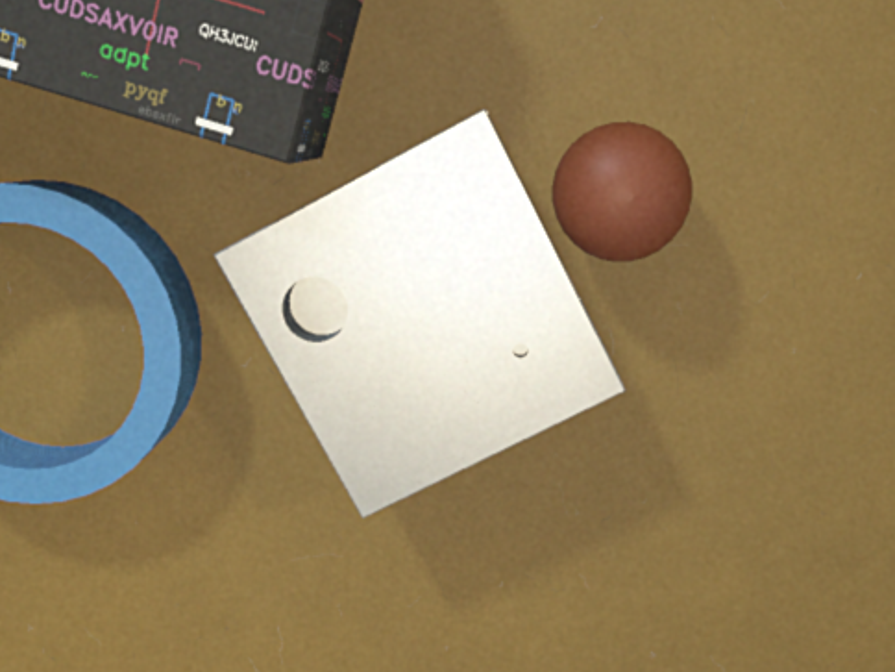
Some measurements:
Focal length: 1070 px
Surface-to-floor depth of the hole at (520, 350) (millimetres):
4
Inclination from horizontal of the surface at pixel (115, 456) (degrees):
0
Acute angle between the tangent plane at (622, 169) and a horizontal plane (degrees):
23
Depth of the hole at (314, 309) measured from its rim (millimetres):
12
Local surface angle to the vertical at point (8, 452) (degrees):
0
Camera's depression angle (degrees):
79
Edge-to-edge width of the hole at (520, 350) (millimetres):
4
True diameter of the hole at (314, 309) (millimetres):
19
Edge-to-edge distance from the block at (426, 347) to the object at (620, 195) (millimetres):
4
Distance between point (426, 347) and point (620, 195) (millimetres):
68
